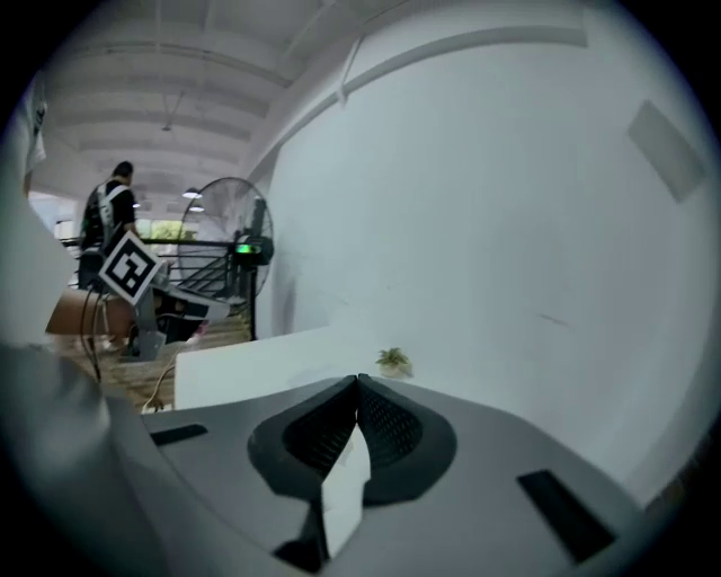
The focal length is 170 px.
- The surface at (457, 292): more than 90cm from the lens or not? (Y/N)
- N.
